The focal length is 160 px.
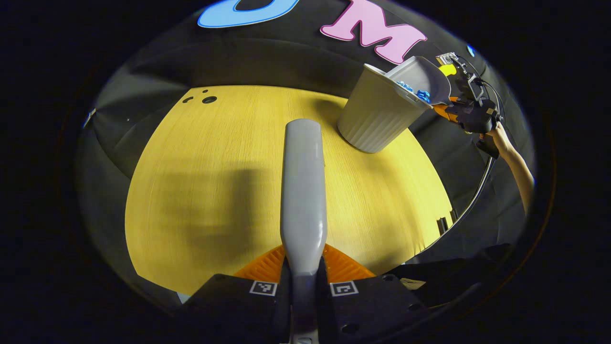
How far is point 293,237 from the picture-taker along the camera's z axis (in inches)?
3.82

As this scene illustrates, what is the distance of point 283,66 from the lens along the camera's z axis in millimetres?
467

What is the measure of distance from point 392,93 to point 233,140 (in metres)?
0.418

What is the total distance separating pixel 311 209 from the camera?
0.105 meters

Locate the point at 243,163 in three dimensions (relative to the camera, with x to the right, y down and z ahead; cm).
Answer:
(-14.3, -2.9, 33.4)

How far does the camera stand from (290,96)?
1.825ft

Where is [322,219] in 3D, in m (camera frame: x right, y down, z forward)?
(0.013, 0.036, 0.104)

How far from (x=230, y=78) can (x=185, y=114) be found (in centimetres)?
27.8

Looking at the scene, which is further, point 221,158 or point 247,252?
point 221,158

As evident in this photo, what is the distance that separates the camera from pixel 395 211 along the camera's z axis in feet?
1.228

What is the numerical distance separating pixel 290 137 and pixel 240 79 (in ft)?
2.070

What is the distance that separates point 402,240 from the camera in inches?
12.89

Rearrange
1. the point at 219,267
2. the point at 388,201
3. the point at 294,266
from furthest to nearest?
1. the point at 388,201
2. the point at 219,267
3. the point at 294,266

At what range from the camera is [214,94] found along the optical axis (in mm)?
465

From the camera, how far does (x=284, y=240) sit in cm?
9.9

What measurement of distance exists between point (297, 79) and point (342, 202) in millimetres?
595

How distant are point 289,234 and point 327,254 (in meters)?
0.047

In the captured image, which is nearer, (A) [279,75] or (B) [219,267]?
(B) [219,267]

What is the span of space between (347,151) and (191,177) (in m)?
0.433

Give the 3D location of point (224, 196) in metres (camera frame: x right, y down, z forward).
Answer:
(-0.166, 0.050, 0.281)

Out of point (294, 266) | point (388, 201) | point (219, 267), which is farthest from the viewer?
point (388, 201)

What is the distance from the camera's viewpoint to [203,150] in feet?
1.056

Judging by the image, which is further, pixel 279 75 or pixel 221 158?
pixel 279 75
